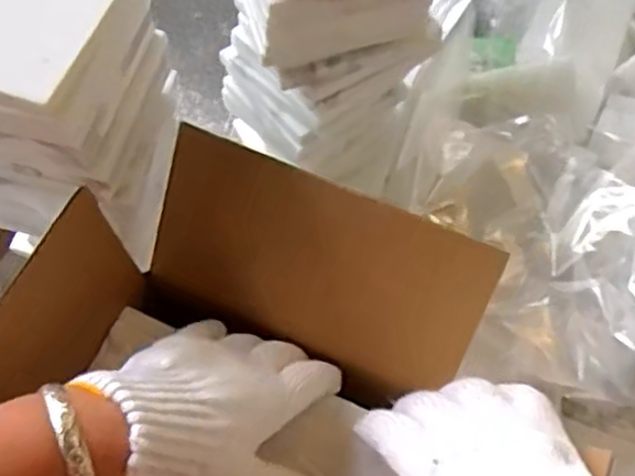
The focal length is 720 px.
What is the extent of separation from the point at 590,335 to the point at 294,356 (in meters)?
0.242

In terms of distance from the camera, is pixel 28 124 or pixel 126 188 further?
pixel 126 188

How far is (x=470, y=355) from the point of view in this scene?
55.0 centimetres

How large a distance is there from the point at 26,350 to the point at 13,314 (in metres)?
0.029

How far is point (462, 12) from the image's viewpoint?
1.712ft

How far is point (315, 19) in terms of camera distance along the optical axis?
1.316 ft

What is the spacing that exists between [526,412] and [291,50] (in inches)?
9.34

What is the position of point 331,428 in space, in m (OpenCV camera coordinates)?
(0.008, 0.115, 0.435)

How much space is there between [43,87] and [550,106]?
42.8cm

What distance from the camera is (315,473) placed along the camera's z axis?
1.375 ft

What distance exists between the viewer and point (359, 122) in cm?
54.2

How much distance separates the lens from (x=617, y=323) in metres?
0.533

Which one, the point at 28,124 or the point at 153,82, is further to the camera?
the point at 153,82

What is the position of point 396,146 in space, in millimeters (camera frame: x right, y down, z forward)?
(58, -67, 529)

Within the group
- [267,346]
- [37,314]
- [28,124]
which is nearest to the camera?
[28,124]

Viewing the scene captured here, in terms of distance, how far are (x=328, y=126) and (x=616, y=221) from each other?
236 millimetres

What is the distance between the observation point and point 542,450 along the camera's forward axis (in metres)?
0.338

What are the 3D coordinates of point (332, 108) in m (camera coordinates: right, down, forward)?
(0.010, -0.085, 0.477)

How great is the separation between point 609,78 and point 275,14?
14.88 inches

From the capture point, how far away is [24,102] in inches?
12.85

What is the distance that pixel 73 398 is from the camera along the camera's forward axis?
32.2 centimetres

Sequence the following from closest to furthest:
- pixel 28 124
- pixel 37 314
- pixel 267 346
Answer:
pixel 28 124 → pixel 37 314 → pixel 267 346
